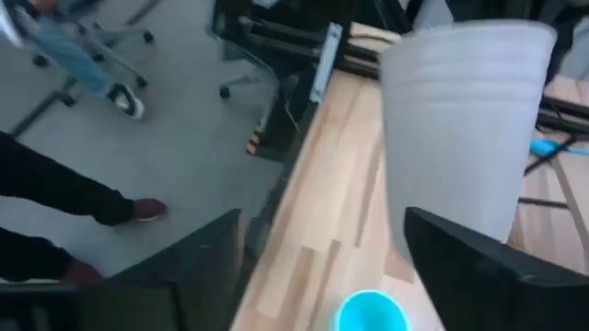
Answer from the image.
more distant of point (132, 39) / point (160, 182): point (132, 39)
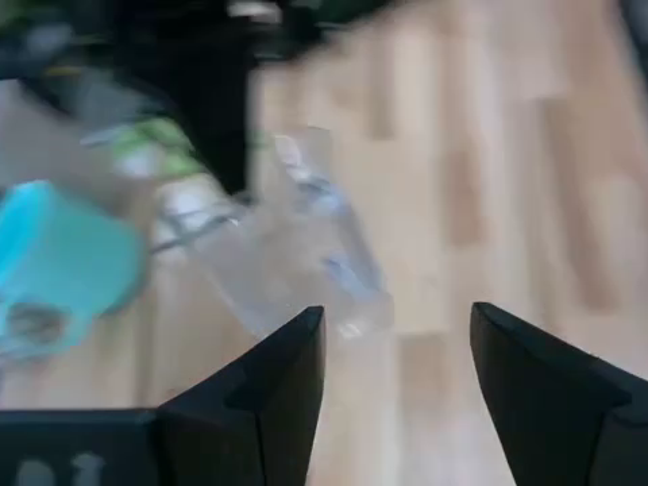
more distant of point (278, 452) / point (49, 193): point (49, 193)
